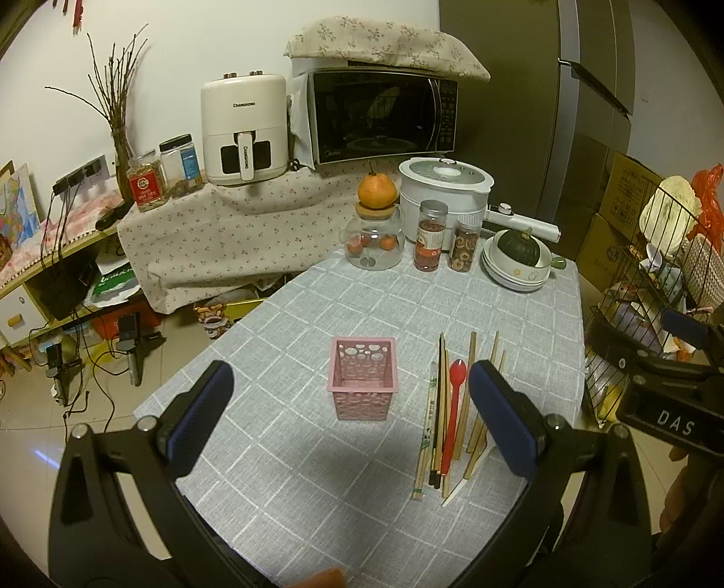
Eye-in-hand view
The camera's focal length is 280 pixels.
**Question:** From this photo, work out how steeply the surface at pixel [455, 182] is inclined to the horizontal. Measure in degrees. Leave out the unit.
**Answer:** 2

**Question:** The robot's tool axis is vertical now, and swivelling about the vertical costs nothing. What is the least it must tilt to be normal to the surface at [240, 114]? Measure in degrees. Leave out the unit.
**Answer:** 85

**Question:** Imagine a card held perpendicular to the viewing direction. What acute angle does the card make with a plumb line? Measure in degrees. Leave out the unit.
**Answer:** 42

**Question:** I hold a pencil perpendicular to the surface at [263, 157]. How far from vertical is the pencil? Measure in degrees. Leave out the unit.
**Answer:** 90

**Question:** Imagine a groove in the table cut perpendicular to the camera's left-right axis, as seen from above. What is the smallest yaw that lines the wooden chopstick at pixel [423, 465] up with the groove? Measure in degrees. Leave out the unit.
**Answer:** 13

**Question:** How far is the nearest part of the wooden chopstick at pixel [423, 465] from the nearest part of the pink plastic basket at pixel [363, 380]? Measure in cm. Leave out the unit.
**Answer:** 5.2

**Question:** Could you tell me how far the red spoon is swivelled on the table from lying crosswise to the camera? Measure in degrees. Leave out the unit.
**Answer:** 76

